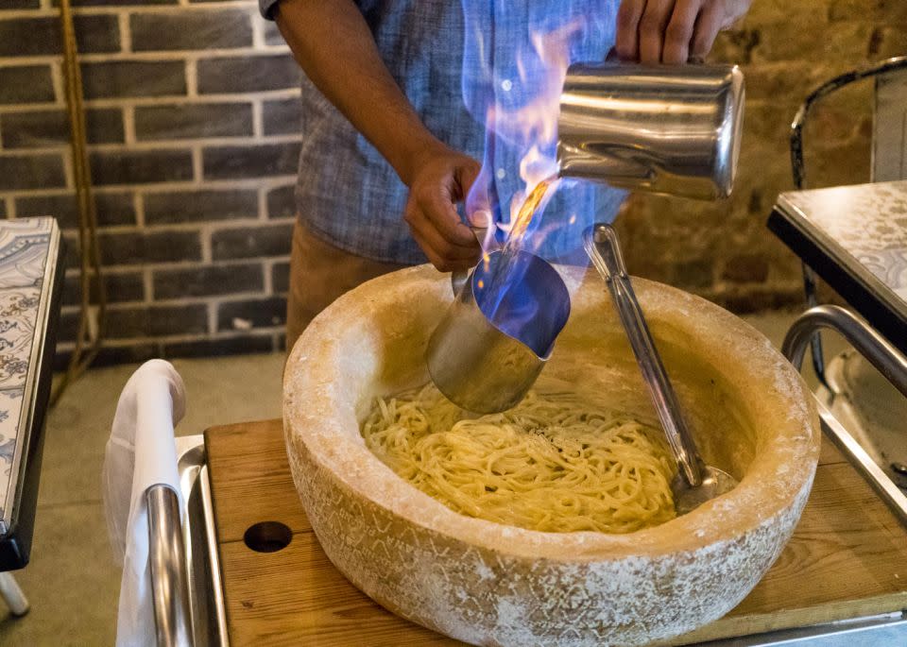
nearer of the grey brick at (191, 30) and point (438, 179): point (438, 179)
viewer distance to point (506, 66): 1.63 m
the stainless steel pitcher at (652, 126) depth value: 1.28 m
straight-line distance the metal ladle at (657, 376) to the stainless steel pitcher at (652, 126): 0.23 m
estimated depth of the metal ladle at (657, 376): 1.37 m
